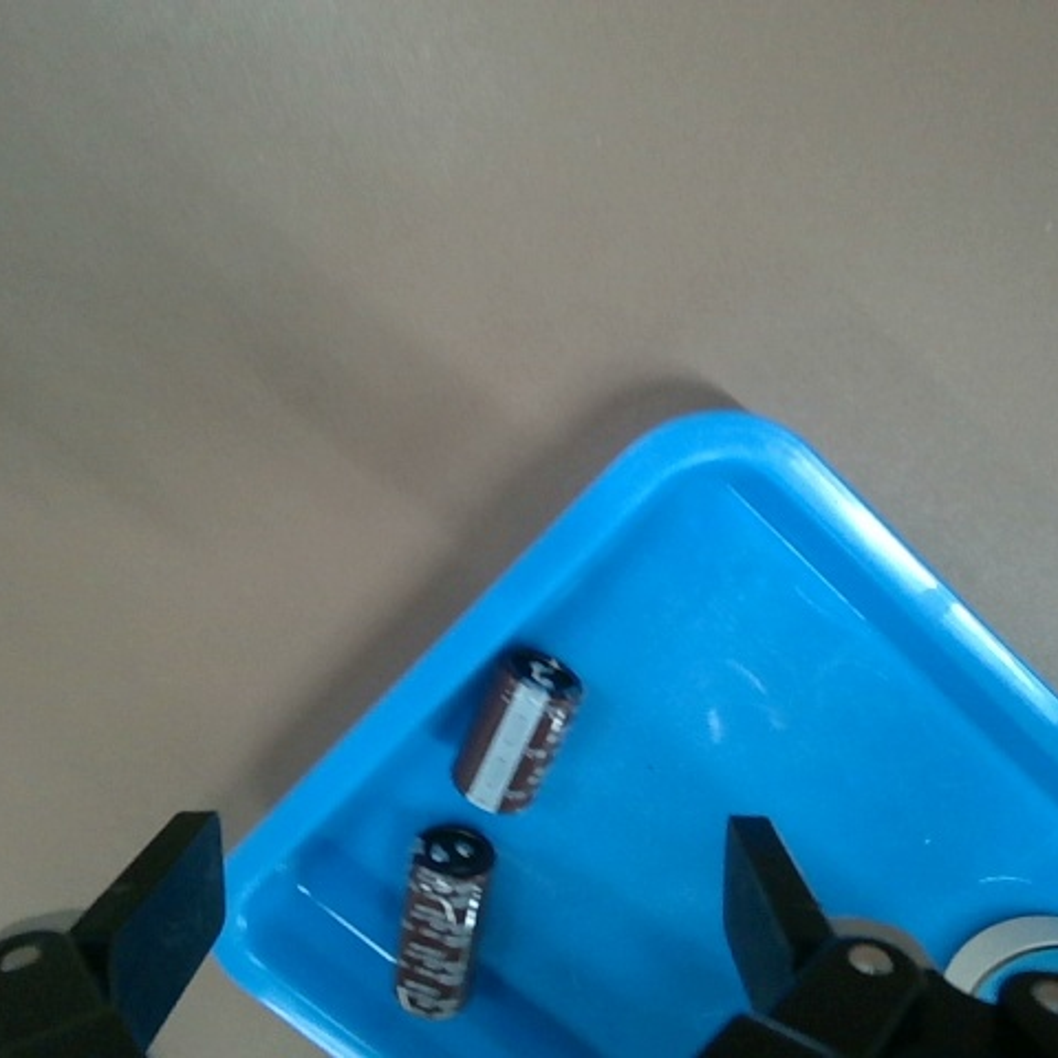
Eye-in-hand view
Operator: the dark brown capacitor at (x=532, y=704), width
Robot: 1.0 inches
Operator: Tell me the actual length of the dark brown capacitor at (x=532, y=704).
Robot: 2.1 inches
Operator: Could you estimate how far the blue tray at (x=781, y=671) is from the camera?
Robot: 11.2 inches
